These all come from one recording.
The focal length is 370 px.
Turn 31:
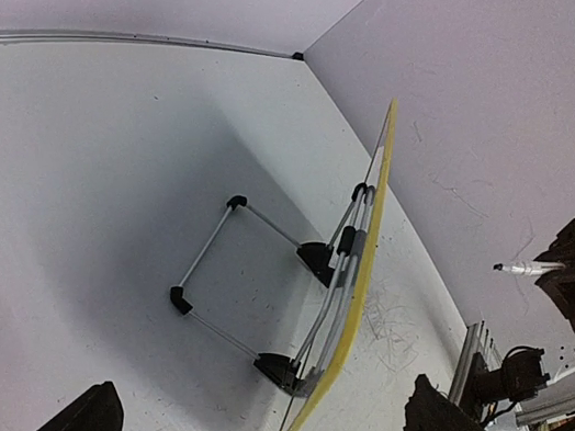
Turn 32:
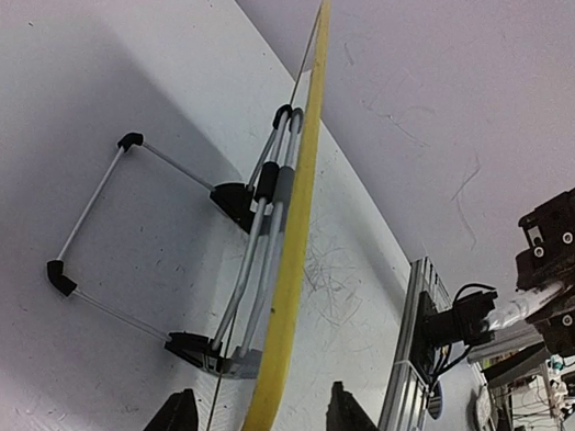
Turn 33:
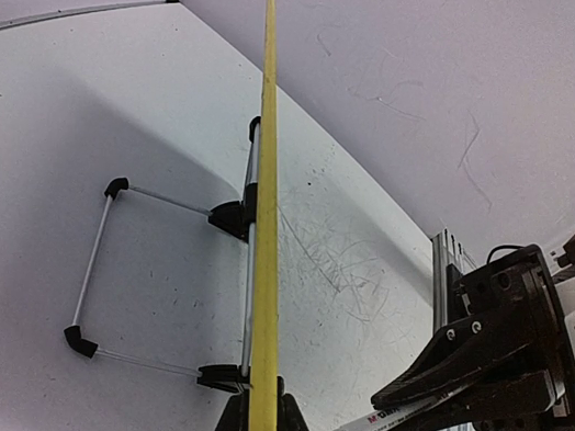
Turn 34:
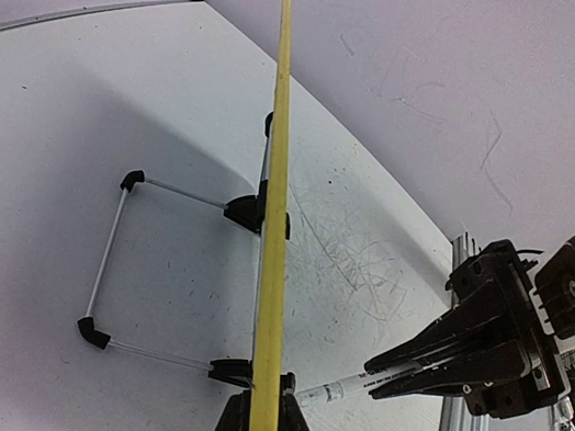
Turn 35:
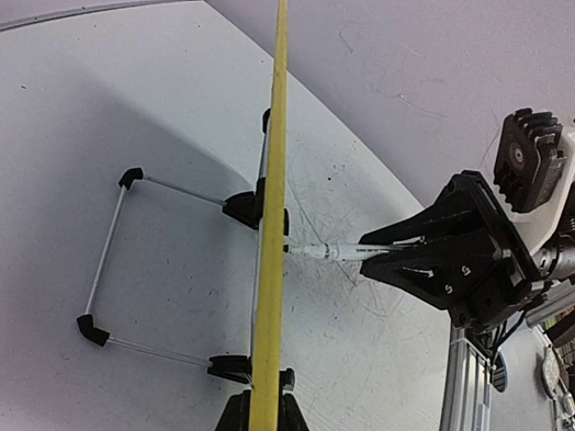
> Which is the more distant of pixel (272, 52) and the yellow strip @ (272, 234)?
pixel (272, 52)
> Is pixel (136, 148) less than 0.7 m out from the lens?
yes
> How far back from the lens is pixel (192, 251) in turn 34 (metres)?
0.319
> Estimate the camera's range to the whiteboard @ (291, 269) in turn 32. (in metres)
0.087
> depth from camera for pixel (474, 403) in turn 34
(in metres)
0.193
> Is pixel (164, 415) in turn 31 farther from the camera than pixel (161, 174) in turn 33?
no
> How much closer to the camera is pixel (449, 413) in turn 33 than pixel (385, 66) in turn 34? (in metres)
0.500
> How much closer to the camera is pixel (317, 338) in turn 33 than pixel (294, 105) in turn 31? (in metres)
0.276
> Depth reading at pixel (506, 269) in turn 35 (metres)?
0.204
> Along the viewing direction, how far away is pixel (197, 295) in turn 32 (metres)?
0.304
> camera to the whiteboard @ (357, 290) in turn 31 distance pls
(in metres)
0.159
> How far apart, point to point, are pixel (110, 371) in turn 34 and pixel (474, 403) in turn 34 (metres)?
0.238
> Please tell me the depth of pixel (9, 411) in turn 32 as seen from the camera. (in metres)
0.152
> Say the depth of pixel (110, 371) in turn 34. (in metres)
0.218
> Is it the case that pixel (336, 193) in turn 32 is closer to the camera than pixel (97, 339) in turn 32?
no
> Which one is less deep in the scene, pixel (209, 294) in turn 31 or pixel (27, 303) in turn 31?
pixel (27, 303) in turn 31
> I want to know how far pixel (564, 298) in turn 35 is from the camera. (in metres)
0.696
